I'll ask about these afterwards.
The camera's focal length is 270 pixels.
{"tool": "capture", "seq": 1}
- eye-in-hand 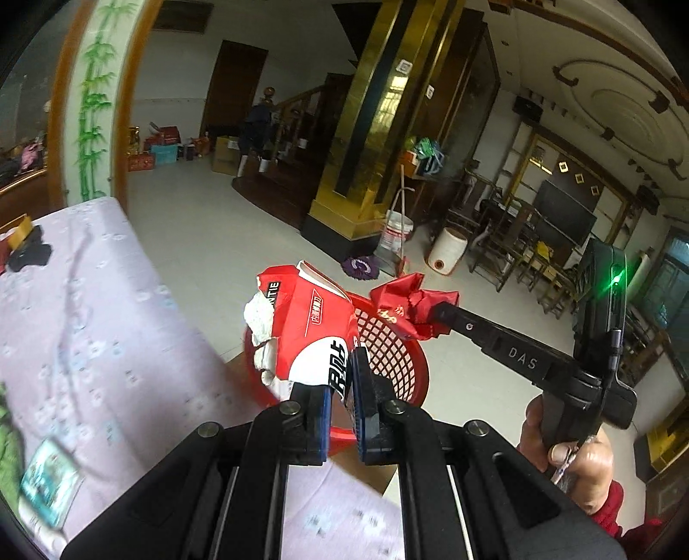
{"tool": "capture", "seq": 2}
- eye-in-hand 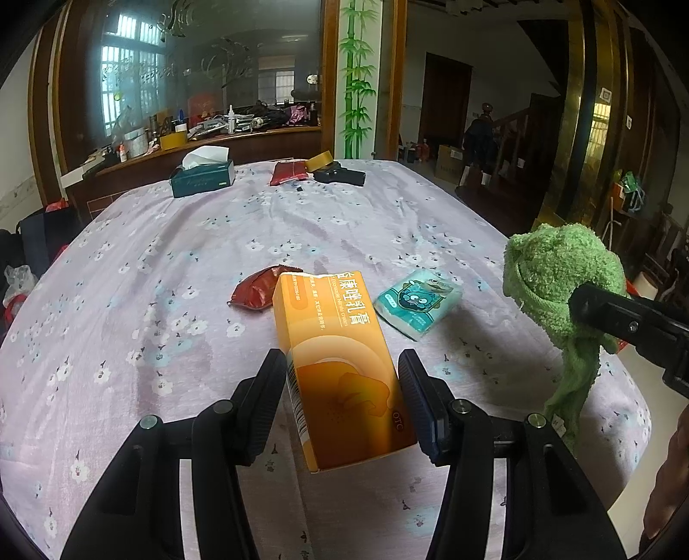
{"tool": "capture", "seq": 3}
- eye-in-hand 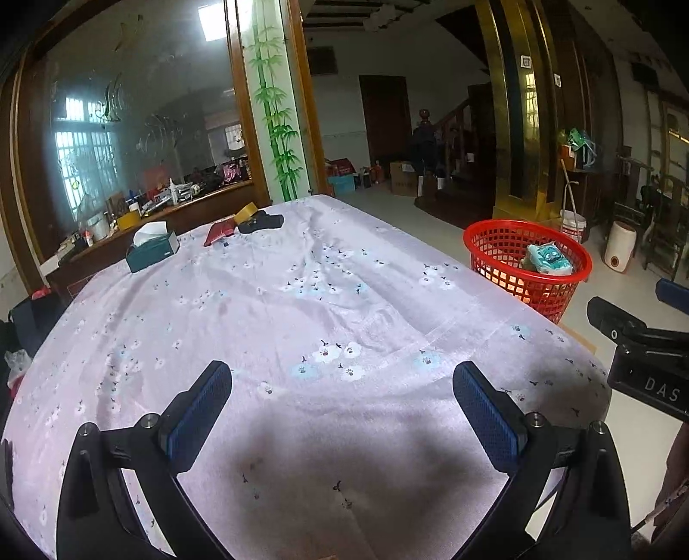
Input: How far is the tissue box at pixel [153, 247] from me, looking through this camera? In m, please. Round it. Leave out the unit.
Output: 0.5
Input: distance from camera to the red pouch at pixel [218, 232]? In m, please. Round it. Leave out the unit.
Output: 0.6
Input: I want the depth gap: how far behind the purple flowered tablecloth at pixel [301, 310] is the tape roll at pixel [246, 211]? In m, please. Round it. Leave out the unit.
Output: 0.4
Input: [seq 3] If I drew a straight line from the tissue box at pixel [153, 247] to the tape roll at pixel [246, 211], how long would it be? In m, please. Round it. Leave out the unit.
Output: 0.3
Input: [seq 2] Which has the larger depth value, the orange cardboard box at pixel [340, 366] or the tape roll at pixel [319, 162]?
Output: tape roll
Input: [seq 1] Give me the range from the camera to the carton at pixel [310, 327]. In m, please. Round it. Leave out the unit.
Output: 0.1
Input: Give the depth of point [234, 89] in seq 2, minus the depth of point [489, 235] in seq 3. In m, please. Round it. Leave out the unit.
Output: 0.3
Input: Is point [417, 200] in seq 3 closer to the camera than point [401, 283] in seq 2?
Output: no
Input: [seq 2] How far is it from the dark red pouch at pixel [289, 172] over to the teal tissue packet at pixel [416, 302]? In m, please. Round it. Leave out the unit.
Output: 0.5
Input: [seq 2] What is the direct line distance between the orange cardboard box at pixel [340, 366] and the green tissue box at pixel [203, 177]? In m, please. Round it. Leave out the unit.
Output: 0.6
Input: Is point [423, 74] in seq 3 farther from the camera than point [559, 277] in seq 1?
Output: yes
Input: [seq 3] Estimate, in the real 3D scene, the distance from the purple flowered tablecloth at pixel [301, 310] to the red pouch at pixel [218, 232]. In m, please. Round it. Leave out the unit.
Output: 0.4
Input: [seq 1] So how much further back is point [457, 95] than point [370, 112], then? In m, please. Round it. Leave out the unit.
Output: 0.5
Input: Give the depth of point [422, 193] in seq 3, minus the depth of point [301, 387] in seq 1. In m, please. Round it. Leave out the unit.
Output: 3.0
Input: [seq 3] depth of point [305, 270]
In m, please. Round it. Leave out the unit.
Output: 0.4
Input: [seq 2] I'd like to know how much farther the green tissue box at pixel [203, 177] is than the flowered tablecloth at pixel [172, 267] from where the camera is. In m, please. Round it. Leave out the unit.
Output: 0.2
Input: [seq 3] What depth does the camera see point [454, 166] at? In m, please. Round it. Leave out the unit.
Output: 2.9
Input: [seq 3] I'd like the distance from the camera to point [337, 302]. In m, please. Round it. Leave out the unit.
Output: 0.3
